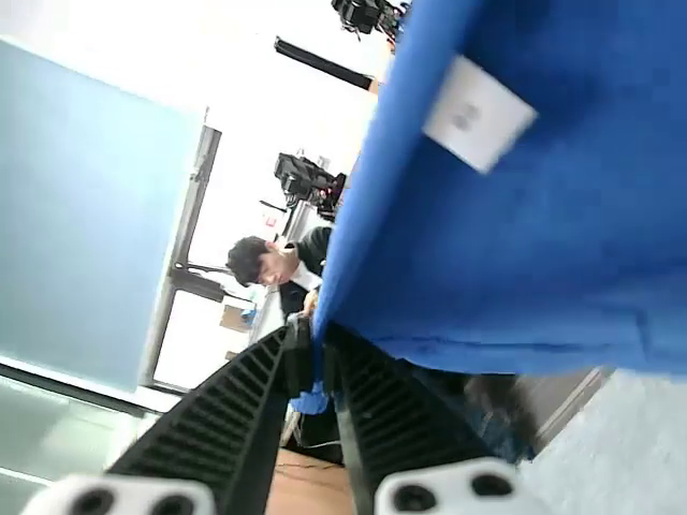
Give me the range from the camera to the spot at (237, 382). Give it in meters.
0.103 m.

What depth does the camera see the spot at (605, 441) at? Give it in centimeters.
52.7 cm.

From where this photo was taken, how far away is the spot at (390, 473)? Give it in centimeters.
8.0 cm.

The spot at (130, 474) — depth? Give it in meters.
0.079 m.

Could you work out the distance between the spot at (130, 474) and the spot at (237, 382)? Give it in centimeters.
2.8 cm.

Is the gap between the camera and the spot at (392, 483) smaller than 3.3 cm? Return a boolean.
False

